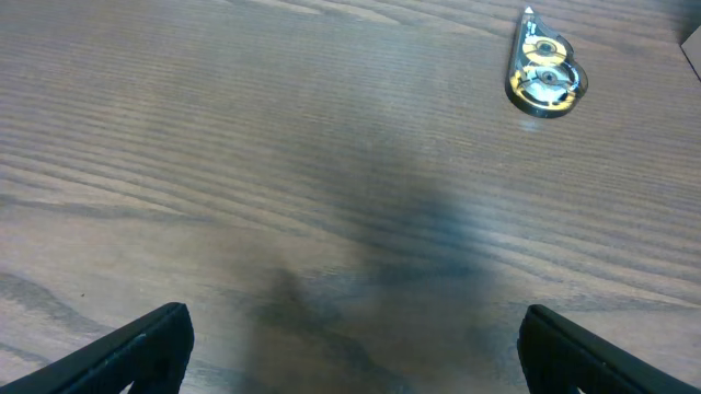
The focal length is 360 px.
Which way should I jog the tool to line it up with the tape roller located at (546,78), left or right? Tell me briefly.
Pretty sure it's right.
Along the tool's pointing axis, how far past the tip is the tape roller located at (546,78)? Answer in meters. Tell me briefly.
0.165 m forward.
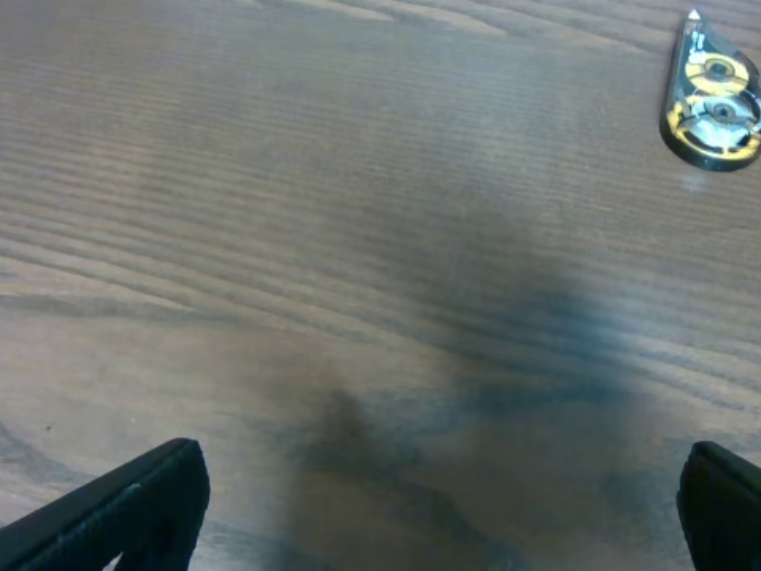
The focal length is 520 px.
Which way should I jog the tool to line it up with the tape roller located at (718,113), left or right? Tell me briefly.
Pretty sure it's right.
Along the tool's pointing axis, how far past the tip is the tape roller located at (718,113)? Answer in meters. Tell me briefly.
0.165 m forward.
